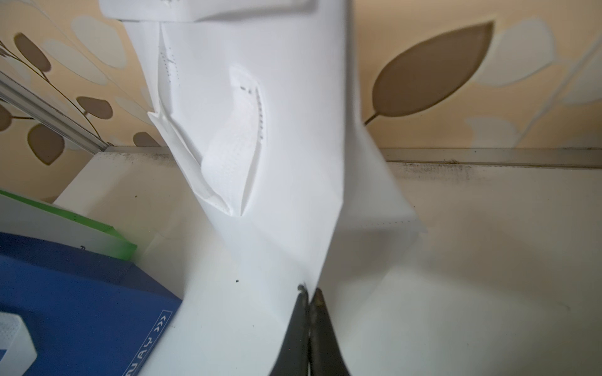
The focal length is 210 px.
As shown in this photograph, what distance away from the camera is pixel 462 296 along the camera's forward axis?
0.18 m

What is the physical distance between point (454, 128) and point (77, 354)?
1.437 ft

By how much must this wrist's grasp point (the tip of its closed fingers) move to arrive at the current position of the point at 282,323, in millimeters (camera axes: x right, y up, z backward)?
(-24, -80, -115)

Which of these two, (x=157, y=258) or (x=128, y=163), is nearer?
(x=157, y=258)

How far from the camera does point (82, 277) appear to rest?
17.9 centimetres

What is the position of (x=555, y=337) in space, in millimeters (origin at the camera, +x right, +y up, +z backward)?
(183, -106, -154)

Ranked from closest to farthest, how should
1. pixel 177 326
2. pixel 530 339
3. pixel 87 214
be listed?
pixel 530 339, pixel 177 326, pixel 87 214

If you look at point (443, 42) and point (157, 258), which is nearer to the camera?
point (443, 42)

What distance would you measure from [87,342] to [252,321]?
5.66 inches

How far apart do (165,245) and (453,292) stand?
1.181 ft

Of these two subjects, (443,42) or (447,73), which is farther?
(447,73)

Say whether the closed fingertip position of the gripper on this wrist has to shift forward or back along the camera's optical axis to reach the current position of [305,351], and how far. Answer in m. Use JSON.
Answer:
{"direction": "back", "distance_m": 0.031}

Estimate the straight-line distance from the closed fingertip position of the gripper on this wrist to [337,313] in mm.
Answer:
130

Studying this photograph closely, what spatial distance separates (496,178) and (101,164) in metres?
0.74

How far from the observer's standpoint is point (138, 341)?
222 mm

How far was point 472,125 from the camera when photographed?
0.821 feet

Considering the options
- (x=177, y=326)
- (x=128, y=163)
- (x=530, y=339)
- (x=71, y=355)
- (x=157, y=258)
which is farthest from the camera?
(x=128, y=163)

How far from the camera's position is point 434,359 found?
168 millimetres

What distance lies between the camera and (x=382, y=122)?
0.27m

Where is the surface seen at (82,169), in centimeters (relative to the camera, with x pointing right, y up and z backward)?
(-56.9, 3.5, -53.5)

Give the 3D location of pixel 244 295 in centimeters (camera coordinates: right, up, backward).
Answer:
(-7.0, -11.9, -24.0)

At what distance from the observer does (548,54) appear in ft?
0.61

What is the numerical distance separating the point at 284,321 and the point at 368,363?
8.2 centimetres

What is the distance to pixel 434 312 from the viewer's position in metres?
0.18

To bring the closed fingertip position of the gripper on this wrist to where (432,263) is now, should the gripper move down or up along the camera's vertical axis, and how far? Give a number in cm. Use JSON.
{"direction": "down", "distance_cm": 2.1}

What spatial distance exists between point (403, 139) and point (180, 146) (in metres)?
0.26

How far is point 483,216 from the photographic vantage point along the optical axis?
8.24 inches
